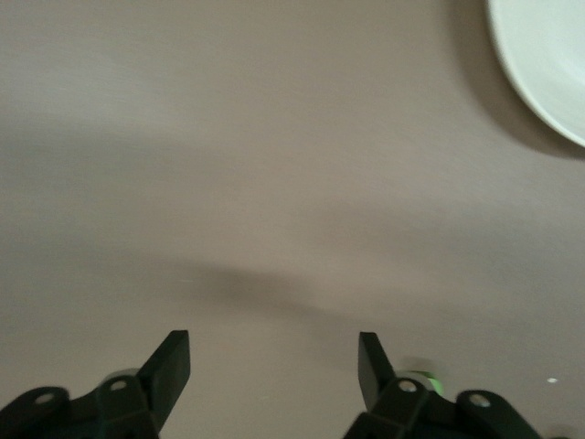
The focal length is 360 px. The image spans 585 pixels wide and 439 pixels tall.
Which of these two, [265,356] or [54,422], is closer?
[54,422]

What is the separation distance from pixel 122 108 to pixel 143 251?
89 mm

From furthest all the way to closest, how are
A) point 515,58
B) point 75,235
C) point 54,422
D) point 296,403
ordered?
point 296,403, point 75,235, point 515,58, point 54,422

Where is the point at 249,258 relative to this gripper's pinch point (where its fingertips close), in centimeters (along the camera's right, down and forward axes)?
(-1.9, -4.0, 6.4)

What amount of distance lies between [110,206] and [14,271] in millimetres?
78

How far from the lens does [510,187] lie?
0.223m

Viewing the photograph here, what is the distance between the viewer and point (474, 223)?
0.744ft

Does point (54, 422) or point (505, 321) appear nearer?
point (54, 422)

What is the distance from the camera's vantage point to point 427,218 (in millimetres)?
226

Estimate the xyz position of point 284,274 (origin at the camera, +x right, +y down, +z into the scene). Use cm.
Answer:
(-0.7, 3.3, 23.0)

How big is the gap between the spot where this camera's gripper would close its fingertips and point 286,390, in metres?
0.095

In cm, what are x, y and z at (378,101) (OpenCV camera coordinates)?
(5.0, -7.4, 21.4)

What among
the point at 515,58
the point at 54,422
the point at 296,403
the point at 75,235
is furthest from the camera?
the point at 296,403

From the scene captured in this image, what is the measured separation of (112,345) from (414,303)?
0.669 ft

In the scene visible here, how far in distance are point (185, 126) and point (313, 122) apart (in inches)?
3.08

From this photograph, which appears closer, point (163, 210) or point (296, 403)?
point (163, 210)

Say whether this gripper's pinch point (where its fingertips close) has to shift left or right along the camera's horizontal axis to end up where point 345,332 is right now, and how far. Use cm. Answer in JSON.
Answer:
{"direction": "right", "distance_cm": 4.4}

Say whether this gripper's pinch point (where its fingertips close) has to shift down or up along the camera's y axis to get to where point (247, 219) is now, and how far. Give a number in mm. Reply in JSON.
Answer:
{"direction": "up", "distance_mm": 64}

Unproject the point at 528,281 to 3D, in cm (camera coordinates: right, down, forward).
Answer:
(15.5, 3.8, 23.4)

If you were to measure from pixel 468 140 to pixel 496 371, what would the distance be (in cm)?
16.0

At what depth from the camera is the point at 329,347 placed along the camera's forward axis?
239 millimetres

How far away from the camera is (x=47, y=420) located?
0.311ft

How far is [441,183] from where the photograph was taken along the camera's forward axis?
22.2 centimetres

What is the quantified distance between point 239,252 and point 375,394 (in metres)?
0.130

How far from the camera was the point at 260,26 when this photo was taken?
0.206m

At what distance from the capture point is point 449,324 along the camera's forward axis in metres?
0.238

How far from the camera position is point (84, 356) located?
9.34 inches
